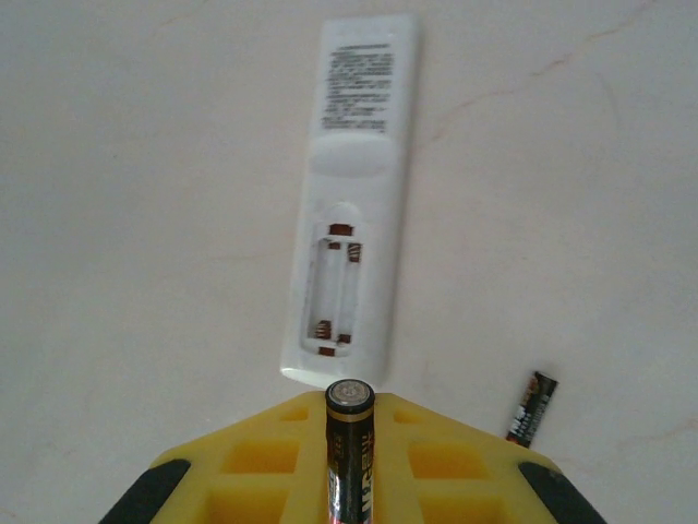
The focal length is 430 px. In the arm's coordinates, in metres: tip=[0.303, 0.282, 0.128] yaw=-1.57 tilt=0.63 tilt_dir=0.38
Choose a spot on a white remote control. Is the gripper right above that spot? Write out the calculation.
White remote control: at (351, 164)
Going straight down, the gripper lands at: (353, 415)
Error right in the picture ≈ -0.026 m
Error up in the picture ≈ 0.091 m
Picture right, in the arm's axes = (cos(yaw), sin(yaw)) = (cos(-1.57), sin(-1.57)) = (0.001, -1.000)
Picture up, in the arm's axes = (-sin(yaw), cos(yaw)) = (1.000, 0.001)
Move = error right * picture right + error up * picture up = -0.026 * (0.001, -1.000) + 0.091 * (1.000, 0.001) = (0.091, 0.026) m
New position = tip + move = (0.303, 0.282) + (0.091, 0.026) = (0.394, 0.308) m
Length of the move = sqrt(0.091^2 + 0.026^2) = 0.095 m
Lined up (within 0.02 m)? 0.095 >= 0.02, so no
